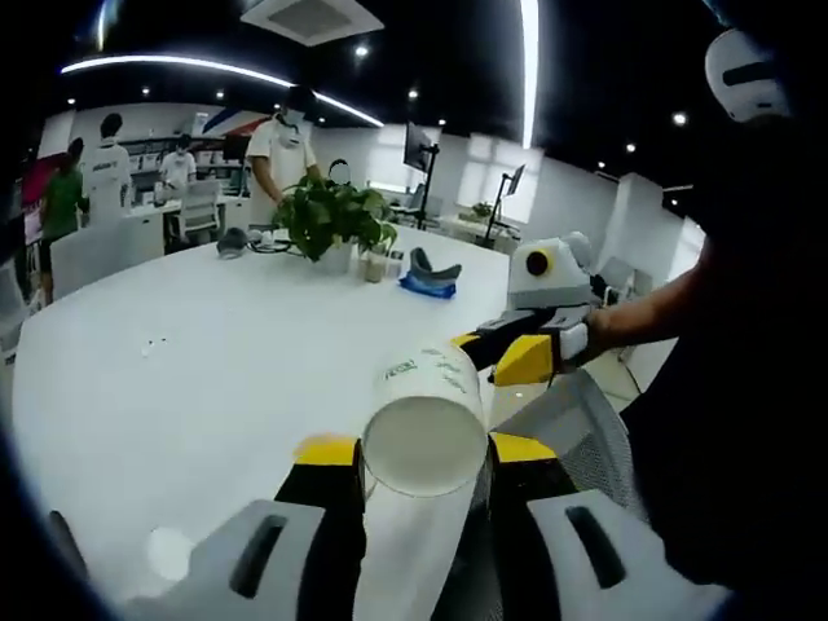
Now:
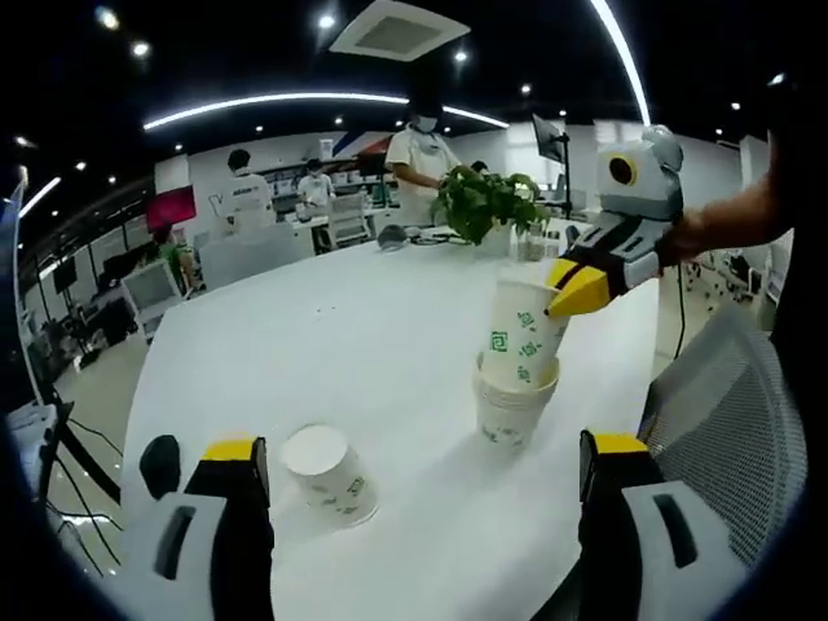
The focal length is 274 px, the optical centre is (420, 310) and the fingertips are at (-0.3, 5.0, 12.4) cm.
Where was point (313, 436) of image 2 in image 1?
[162, 537]
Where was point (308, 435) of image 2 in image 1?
[158, 535]
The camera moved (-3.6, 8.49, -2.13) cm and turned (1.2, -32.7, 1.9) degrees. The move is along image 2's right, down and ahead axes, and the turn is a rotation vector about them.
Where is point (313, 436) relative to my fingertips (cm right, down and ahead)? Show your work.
Match in image 1: (162, 537)
Lens distortion: too large to triangulate
Depth ~ 18.3 cm
Right of the camera ~ -8.2 cm
Down from the camera ~ 9.7 cm
From the fingertips = (right, down, depth) - fingertips = (-8.2, 9.7, 18.3) - (-0.3, 5.0, 12.4) = (-7.9, 4.7, 5.9) cm
Is that point where the fingertips would close? no
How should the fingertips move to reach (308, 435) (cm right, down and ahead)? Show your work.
Match in image 1: (158, 535)
Lens distortion: too large to triangulate
Depth ~ 18.4 cm
Right of the camera ~ -8.7 cm
Down from the camera ~ 9.7 cm
From the fingertips = (right, down, depth) - fingertips = (-8.7, 9.7, 18.4) - (-0.3, 5.0, 12.4) = (-8.4, 4.7, 6.0) cm
Is that point where the fingertips would close? no
